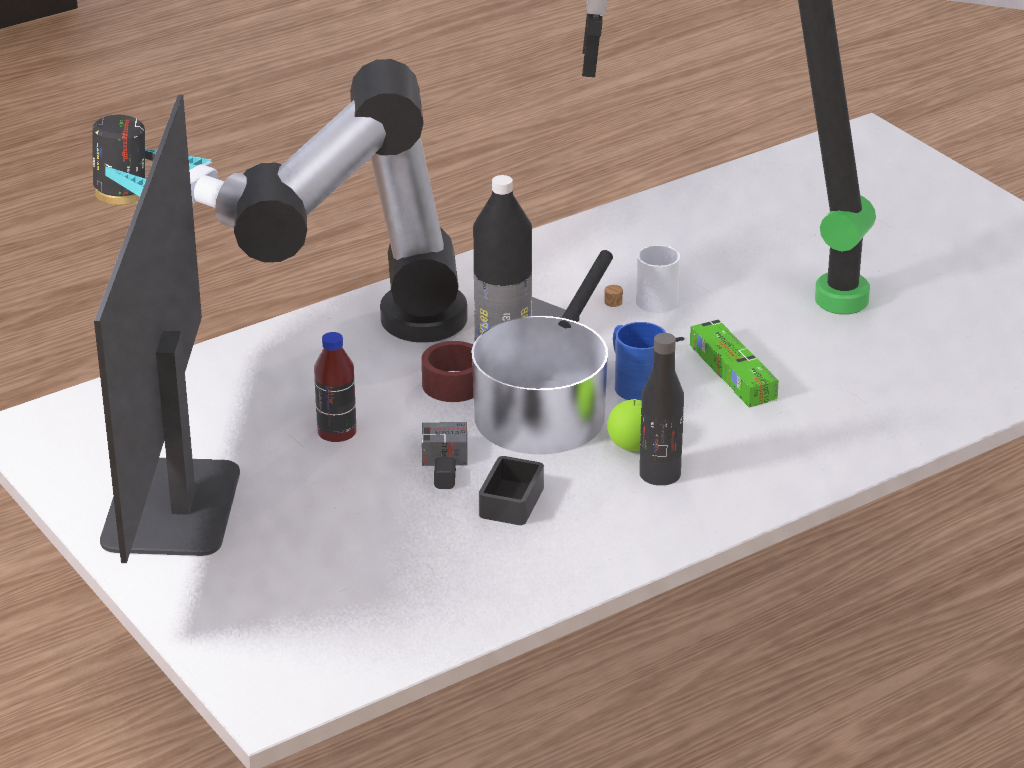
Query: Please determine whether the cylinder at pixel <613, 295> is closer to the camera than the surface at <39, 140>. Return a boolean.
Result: True
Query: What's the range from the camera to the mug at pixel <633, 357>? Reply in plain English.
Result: 3.77 m.
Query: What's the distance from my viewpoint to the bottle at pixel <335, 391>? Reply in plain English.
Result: Depth: 3.68 m.
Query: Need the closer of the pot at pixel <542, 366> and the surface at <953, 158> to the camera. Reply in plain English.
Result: The pot at pixel <542, 366> is closer.
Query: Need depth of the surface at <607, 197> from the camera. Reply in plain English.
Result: Depth: 6.05 m.
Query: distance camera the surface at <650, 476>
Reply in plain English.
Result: Roughly 3.63 m from the viewpoint.
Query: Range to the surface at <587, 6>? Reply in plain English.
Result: Its depth is about 3.96 m.
